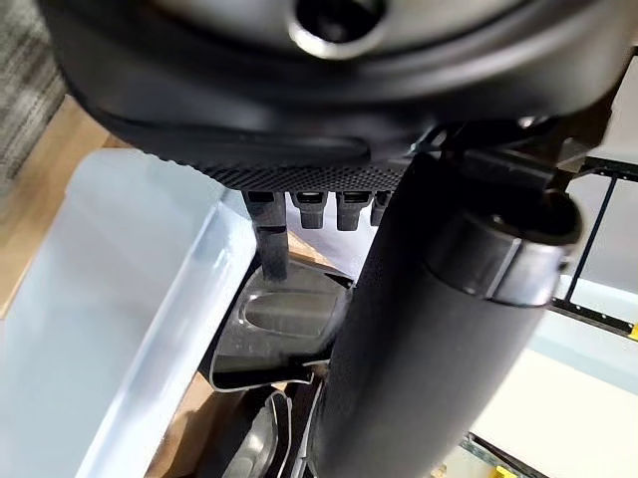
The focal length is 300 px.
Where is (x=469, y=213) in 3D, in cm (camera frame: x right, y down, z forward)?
(2.3, -0.6, 5.0)

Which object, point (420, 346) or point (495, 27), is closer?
point (495, 27)

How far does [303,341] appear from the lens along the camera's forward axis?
1.306 ft

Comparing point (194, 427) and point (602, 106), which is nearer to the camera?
point (602, 106)

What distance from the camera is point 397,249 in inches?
2.37

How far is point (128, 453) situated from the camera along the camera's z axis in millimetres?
179

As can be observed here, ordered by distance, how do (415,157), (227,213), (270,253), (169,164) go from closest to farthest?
(415,157), (270,253), (227,213), (169,164)

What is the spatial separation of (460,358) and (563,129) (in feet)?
0.148

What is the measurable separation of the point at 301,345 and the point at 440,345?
0.359 metres

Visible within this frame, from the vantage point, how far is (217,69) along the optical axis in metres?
0.046

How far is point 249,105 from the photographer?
0.050 metres

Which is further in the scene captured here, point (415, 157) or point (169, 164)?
point (169, 164)

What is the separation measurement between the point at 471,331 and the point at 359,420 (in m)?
0.039

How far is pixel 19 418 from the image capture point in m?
0.252

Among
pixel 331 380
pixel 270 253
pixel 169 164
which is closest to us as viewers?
pixel 331 380

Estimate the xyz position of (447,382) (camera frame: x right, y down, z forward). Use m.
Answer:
(0.024, 0.028, 0.065)

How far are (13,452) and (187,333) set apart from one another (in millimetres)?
223

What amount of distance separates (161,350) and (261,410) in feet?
0.714

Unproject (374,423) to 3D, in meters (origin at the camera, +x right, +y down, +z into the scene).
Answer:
(0.010, 0.043, 0.075)

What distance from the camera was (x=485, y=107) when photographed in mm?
46

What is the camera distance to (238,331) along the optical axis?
310mm

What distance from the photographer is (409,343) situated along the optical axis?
63mm

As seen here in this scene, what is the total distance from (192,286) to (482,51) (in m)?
0.198
